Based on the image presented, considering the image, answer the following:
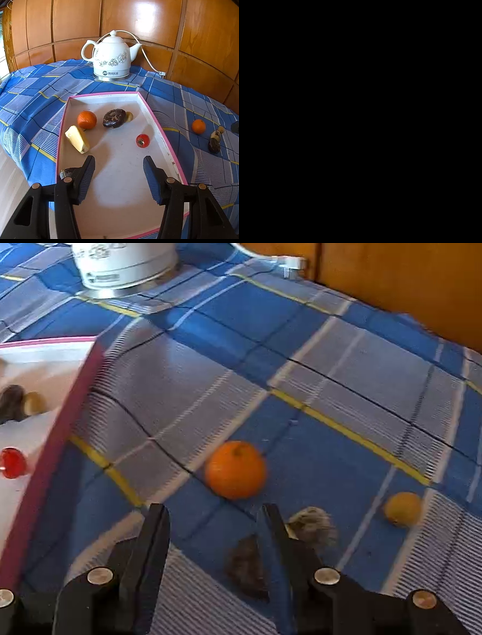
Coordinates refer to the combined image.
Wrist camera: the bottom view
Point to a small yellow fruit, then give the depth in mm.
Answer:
(402, 509), 217 mm

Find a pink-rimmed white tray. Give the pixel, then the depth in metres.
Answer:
[47,453], 0.227 metres

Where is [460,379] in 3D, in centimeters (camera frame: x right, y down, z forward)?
(25.4, -6.4, 31.8)

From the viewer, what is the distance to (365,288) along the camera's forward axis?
0.41m

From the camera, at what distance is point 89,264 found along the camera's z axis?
370 mm

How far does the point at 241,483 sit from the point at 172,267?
367 millimetres

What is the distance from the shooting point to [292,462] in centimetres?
26.1

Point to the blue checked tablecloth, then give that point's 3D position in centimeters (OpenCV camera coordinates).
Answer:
[409, 382], at (17.8, -5.7, 31.4)

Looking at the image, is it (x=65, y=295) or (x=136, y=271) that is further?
(x=65, y=295)

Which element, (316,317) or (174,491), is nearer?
(174,491)

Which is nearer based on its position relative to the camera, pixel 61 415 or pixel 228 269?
pixel 61 415

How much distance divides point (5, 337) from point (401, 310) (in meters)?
0.56

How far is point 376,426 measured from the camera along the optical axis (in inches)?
11.08

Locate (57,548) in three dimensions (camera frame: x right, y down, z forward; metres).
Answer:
(-0.131, 0.081, 0.205)

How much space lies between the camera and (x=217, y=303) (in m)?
0.38

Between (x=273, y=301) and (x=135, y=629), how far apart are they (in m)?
0.40

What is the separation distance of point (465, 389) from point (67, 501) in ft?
1.34

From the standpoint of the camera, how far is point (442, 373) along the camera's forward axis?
0.32m

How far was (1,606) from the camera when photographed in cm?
5.8

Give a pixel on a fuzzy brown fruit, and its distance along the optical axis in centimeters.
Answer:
(310, 526), 19.8 centimeters

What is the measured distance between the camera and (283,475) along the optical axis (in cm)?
25.4

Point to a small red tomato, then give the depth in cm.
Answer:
[11, 462], 22.2 cm
